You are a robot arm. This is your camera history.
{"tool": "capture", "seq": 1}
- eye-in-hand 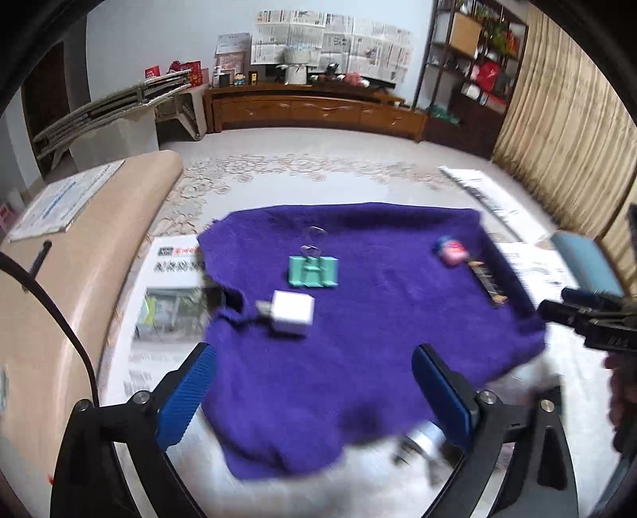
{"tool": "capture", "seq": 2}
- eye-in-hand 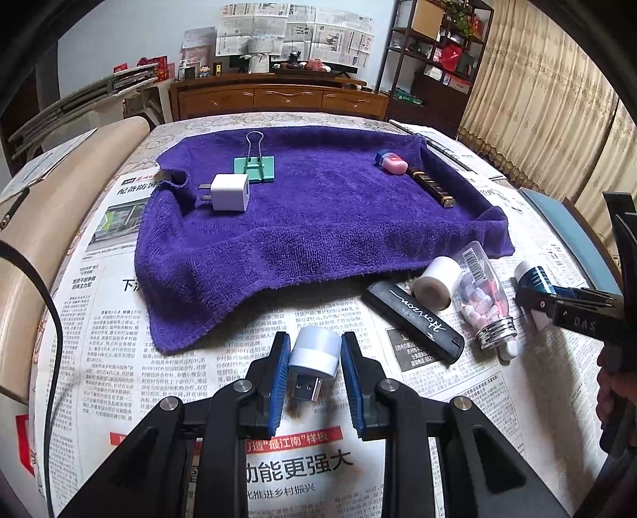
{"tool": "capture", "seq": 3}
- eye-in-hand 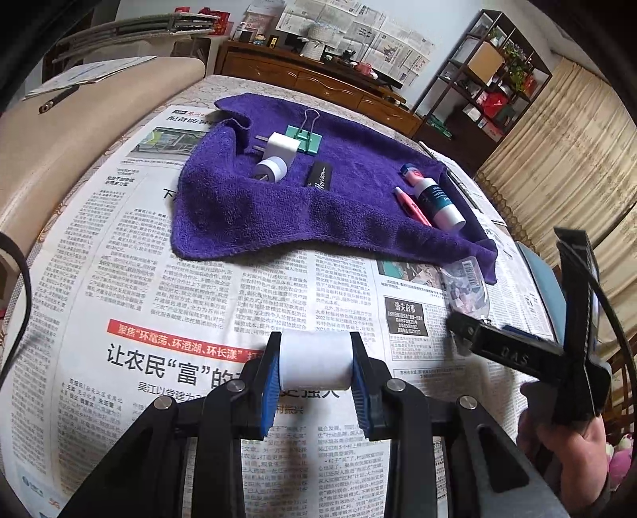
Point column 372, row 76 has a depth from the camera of 142.6 centimeters.
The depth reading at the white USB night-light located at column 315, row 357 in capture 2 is 10.2 centimeters.
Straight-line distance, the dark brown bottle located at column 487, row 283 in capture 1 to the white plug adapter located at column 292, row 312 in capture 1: 23.1 centimeters.
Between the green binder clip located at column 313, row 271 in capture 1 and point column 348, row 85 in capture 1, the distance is 188.1 centimeters.
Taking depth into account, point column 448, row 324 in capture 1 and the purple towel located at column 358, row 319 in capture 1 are 9.3 centimeters apart.
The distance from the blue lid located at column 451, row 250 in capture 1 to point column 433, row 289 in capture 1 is 6.0 centimeters.
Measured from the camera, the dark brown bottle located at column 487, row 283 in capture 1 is 24.0 centimeters away.
